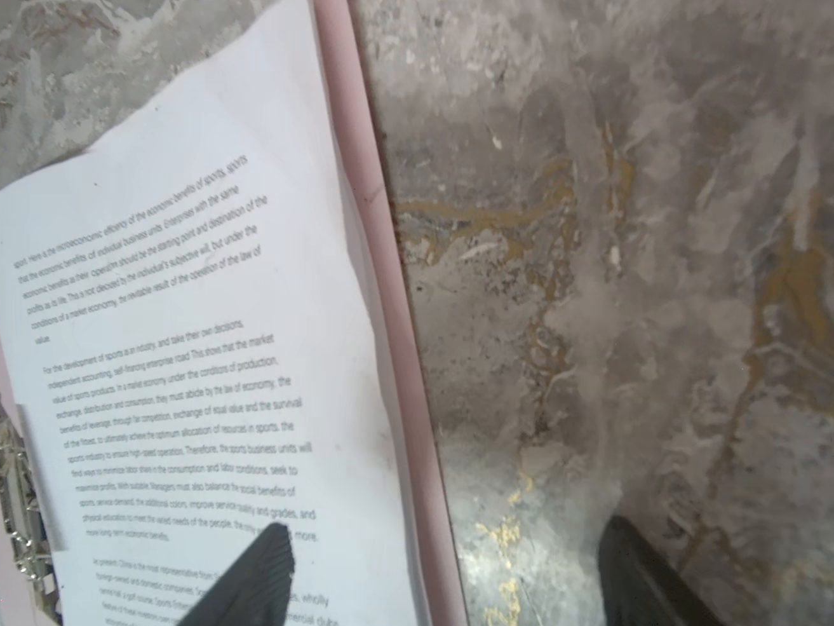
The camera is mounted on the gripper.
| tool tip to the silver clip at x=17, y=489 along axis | 3.5 in |
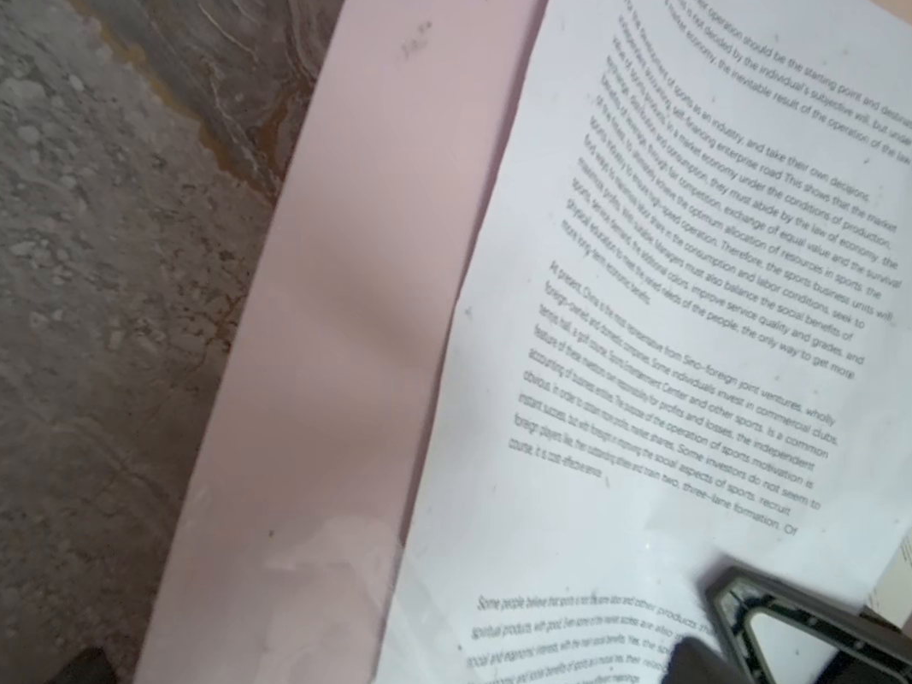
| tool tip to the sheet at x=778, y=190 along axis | 5.3 in |
